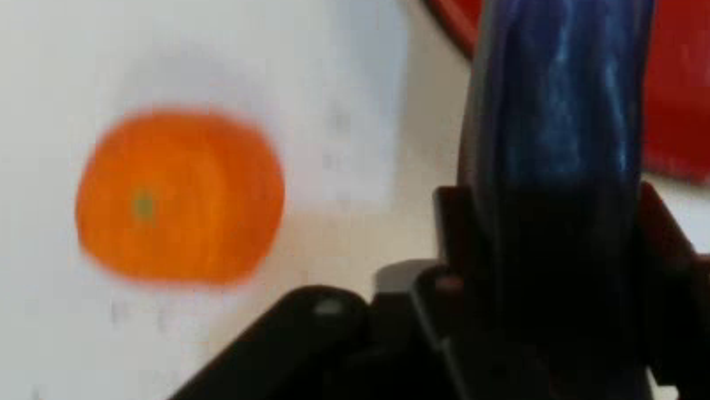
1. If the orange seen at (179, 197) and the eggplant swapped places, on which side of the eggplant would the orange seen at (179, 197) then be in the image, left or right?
right
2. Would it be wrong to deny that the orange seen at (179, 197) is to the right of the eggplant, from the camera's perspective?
no
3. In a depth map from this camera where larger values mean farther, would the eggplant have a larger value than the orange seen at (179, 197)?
no
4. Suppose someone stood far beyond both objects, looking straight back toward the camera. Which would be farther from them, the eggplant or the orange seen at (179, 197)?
the eggplant
